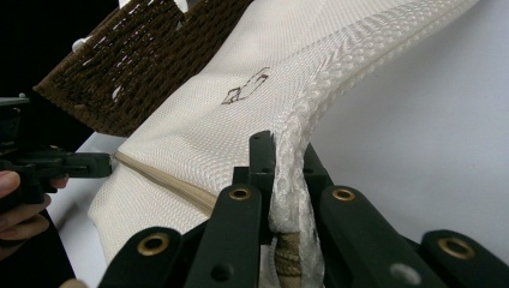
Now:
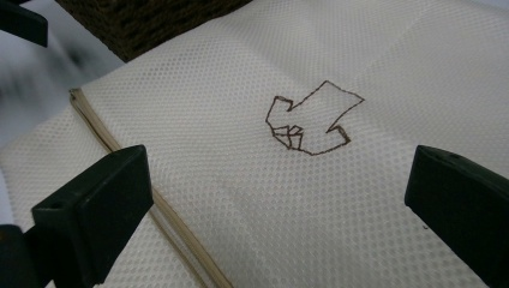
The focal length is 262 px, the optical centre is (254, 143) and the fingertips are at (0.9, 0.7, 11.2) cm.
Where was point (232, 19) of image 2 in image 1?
[198, 76]
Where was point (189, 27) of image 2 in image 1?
[170, 94]
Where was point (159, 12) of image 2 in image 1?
[146, 95]
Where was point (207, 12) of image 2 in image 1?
[178, 80]
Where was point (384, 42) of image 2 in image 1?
[305, 26]
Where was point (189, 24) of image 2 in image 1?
[170, 93]
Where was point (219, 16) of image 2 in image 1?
[188, 78]
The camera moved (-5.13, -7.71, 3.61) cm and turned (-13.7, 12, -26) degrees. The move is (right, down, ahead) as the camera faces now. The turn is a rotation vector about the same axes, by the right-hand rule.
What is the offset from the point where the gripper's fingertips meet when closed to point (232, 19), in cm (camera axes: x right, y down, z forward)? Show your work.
Match in image 1: (198, 76)
Lens distortion: small
Corrected for the turn = (198, 76) rotated by (13.7, -12, 26) degrees = (187, -37)
Shift in y = -37 − 19 = -56 px
Pixels from centre = -37 − 143 = -180 px
Depth = (focal length × move down − pixels from centre × move ahead) / shift = (262 × (-7.71) − (-180) × 3.61) / (-56) = (-2020.02 − (-649.8)) / (-56) = -1370.22 / (-56) = 24.5 cm
Right of the camera = (x − centre x) × depth / focal length = (232 − 254) × 24.5 / 262 = -2.1 cm
Down from the camera = (y − centre y) × depth / focal length = (19 − 143) × 24.5 / 262 = -11.6 cm
From the fingertips = (right, down, depth) − fingertips = (-2.1, -11.6, 24.5) − (0.9, 0.7, 11.2) = (-3.0, -12.3, 13.3) cm
Is that point where the fingertips would close? no
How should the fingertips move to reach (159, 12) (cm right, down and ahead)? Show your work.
Match in image 1: (146, 95)
Lens distortion: small
Corrected for the turn = (146, 95) rotated by (13.7, -12, 26) degrees = (117, -50)
Shift in y = -50 − 12 = -62 px
Pixels from centre = -50 − 143 = -193 px
Depth = (focal length × move down − pixels from centre × move ahead) / shift = (262 × (-7.71) − (-193) × 3.61) / (-62) = (-2020.02 − (-696.73)) / (-62) = -1323.29 / (-62) = 21.3 cm
Right of the camera ≈ -7.8 cm
Down from the camera ≈ -10.8 cm
From the fingertips = (right, down, depth) − fingertips = (-7.8, -10.8, 21.3) − (0.9, 0.7, 11.2) = (-8.7, -11.5, 10.1) cm
Is that point where the fingertips would close? no
